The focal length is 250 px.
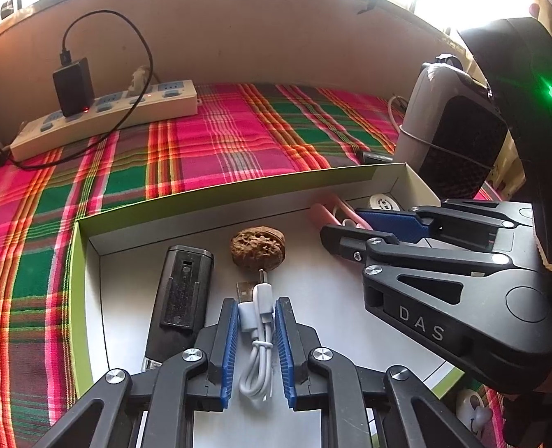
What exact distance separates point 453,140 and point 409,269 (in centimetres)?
14.9

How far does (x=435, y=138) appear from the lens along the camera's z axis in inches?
6.65

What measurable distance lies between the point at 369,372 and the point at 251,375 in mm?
57

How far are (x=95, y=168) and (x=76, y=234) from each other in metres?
0.126

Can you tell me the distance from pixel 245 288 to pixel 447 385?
0.475ft

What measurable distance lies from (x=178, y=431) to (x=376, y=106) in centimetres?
49.3

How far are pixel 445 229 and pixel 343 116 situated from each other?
0.852 feet

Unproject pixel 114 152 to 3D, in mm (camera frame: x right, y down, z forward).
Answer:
(-156, -74, 207)

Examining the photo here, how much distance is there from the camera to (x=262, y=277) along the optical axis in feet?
0.421

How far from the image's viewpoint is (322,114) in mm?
322

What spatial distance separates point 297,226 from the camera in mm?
170

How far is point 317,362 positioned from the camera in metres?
0.072

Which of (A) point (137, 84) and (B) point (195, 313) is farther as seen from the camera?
(A) point (137, 84)

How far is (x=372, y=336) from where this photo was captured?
12.8 cm

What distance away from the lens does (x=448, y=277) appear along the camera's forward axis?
72 mm

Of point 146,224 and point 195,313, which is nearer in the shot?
point 195,313

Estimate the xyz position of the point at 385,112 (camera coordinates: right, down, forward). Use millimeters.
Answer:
(197, -199, 392)

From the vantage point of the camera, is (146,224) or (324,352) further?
(146,224)

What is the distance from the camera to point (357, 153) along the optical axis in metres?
0.258

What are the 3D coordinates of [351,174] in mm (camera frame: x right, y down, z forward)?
(54, -35, 172)

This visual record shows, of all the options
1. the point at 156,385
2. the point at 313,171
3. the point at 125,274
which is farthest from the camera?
the point at 313,171

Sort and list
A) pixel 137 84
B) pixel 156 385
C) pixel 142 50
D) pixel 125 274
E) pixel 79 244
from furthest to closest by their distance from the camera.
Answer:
pixel 142 50 → pixel 137 84 → pixel 125 274 → pixel 79 244 → pixel 156 385

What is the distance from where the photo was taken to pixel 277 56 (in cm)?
35.2
